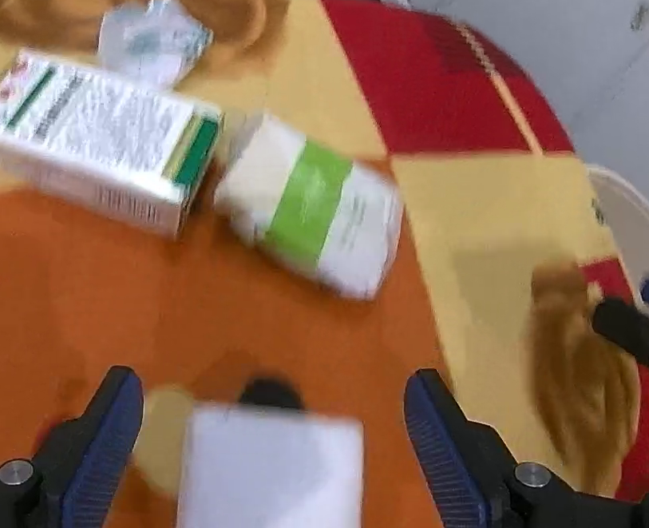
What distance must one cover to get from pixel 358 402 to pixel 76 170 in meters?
0.145

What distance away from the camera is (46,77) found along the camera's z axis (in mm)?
177

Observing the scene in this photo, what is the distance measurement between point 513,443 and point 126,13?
27.6cm

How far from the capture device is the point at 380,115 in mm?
276

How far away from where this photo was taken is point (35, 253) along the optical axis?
174mm

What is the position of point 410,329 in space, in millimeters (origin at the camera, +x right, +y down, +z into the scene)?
(40, 30, 221)

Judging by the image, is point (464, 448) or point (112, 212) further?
point (112, 212)

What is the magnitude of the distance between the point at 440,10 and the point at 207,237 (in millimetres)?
1050

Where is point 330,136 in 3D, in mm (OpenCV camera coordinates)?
(4, -67, 253)

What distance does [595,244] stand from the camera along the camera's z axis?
30.3 centimetres

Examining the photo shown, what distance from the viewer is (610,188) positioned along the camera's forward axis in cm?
49.7

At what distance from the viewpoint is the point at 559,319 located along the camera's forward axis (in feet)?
0.848

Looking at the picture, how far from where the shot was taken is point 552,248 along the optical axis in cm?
28.2

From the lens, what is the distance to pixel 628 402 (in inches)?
10.07

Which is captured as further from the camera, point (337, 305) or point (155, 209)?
point (337, 305)

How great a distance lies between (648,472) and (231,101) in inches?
13.07

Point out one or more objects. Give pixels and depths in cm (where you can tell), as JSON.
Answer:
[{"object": "green band", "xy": [312, 217]}, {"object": "crumpled wrapper", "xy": [152, 37], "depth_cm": 21.2}]

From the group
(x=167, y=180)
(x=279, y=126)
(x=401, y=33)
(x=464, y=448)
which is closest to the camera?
(x=464, y=448)
